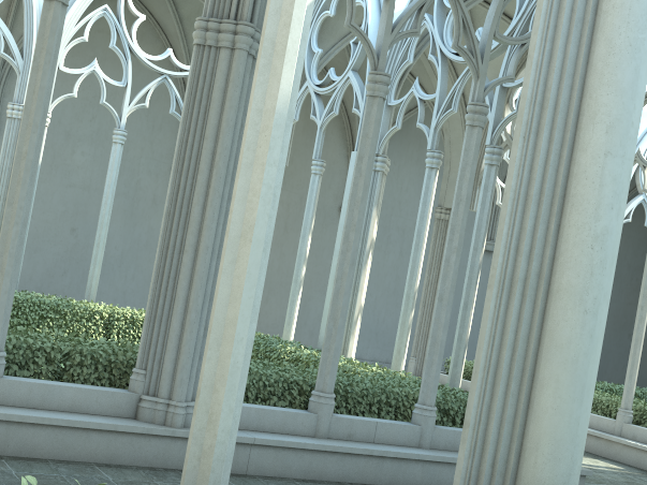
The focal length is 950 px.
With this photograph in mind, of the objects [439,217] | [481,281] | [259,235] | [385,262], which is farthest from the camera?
[481,281]

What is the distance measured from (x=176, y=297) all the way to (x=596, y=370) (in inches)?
188

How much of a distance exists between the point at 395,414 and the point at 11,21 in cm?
1317

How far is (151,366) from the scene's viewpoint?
8536 mm

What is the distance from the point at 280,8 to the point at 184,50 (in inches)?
701

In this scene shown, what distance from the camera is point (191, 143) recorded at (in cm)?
864

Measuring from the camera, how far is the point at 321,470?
9131 mm

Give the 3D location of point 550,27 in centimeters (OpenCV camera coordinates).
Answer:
(109, -103, 468)

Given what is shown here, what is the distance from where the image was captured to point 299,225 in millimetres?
23708

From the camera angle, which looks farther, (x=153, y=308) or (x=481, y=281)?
(x=481, y=281)

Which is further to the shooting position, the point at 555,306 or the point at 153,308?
the point at 153,308

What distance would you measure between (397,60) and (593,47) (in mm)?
10364

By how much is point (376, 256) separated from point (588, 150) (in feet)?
66.7

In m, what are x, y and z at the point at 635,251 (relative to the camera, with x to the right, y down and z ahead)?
(9.42, 0.29, 29.55)

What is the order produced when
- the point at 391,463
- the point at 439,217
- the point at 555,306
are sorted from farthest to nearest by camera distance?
the point at 439,217 → the point at 391,463 → the point at 555,306

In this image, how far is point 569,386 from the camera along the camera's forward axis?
4.46 m

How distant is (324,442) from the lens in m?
9.20

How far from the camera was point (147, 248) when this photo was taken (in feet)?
71.3

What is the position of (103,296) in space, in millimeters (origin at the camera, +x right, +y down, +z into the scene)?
(-4980, 1226, 21249)

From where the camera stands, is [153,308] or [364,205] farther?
[364,205]

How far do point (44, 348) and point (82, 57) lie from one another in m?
13.6

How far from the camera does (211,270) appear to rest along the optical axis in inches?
341

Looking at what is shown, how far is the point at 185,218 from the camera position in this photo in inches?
339
